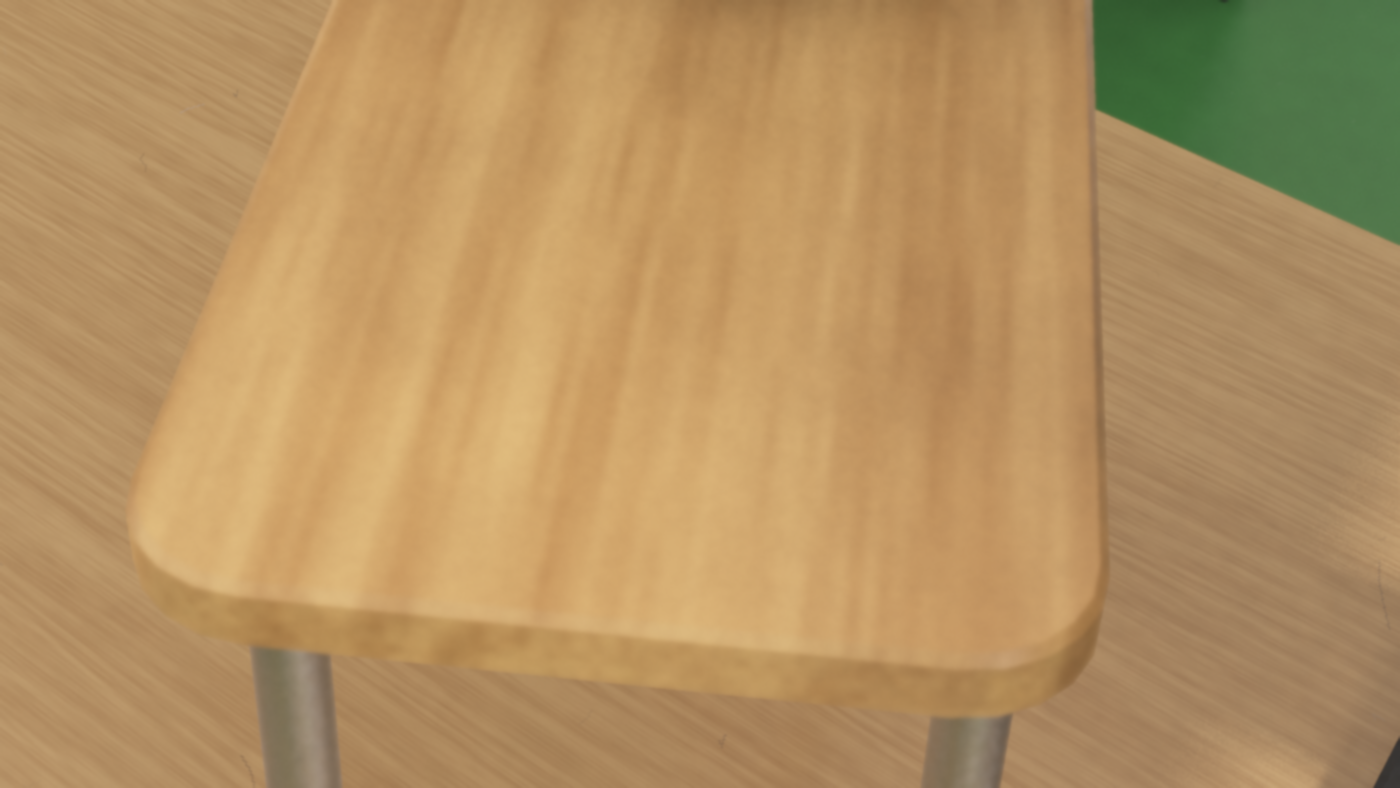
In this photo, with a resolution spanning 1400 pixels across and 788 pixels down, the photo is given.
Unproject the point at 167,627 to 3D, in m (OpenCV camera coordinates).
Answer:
(-0.109, 0.048, 0.504)

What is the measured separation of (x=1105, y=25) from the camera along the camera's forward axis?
238.6 cm

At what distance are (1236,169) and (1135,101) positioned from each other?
13.1 centimetres

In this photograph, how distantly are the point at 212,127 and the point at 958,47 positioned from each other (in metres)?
0.393

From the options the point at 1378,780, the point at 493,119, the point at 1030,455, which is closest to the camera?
the point at 1030,455

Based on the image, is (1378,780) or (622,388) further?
(1378,780)

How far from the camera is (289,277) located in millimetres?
244

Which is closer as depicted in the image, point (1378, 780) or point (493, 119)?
point (493, 119)

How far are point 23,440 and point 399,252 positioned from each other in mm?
322

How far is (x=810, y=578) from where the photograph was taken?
0.214 m

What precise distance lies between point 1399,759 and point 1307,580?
60 millimetres

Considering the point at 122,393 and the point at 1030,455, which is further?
the point at 122,393

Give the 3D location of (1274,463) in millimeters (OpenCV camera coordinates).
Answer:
(130, 16, 554)

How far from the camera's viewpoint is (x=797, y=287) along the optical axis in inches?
9.68

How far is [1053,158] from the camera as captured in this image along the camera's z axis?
0.868 feet

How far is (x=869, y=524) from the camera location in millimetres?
220

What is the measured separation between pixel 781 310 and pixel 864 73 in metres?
0.045

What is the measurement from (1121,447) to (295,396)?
1.158 ft

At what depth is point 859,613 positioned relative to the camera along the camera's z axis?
211mm

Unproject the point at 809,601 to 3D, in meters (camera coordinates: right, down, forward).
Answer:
(0.009, 0.018, 0.212)

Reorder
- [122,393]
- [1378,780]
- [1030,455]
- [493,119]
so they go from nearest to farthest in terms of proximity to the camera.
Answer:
[1030,455] < [493,119] < [1378,780] < [122,393]

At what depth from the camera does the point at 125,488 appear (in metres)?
0.535

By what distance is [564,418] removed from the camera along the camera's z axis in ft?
0.752
